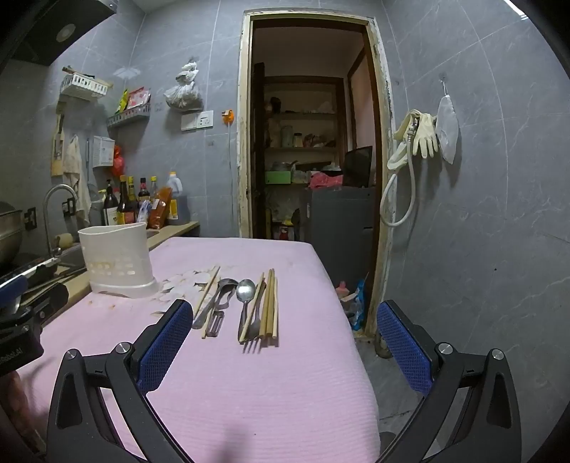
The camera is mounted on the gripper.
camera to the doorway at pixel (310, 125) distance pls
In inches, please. Around 82.2 inches
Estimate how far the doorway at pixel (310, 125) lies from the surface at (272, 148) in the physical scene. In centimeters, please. Around 48.7 centimeters
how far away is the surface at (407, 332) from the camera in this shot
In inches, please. Around 2.9 inches
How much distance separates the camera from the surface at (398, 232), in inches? Around 39.1 inches
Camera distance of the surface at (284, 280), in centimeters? Around 40.7 centimeters
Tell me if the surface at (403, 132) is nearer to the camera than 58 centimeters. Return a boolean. False
